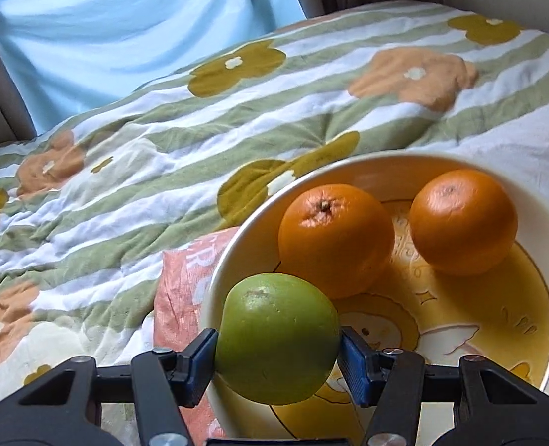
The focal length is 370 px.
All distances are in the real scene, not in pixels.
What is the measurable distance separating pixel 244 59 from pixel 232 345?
3.062 ft

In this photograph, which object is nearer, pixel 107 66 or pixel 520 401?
pixel 520 401

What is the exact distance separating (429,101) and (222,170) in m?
0.403

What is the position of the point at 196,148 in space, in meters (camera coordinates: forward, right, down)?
(0.731, -0.157, -0.151)

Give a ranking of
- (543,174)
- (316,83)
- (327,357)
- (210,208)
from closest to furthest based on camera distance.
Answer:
1. (327,357)
2. (543,174)
3. (210,208)
4. (316,83)

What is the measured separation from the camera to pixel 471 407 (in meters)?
0.067

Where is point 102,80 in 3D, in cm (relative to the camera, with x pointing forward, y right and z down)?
(124.1, -65.7, -55.7)

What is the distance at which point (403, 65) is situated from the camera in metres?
0.730

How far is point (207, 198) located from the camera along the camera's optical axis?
0.622 metres

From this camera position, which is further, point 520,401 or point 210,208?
point 210,208

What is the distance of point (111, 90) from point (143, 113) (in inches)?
21.81

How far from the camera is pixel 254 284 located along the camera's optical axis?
0.134 m

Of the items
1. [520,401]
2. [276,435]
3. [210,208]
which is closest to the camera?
[520,401]

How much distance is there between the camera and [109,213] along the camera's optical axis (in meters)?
0.668

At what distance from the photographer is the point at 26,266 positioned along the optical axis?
656 mm

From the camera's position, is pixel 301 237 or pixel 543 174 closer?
pixel 301 237

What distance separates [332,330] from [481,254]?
0.085 m

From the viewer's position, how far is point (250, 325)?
122mm

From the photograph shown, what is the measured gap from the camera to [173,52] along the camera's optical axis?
1.272 metres

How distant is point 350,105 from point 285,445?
2.303ft

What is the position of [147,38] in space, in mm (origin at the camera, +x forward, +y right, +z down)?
(1208, -469, -700)

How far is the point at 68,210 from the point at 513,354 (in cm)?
83.3

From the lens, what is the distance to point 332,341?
12.5 centimetres
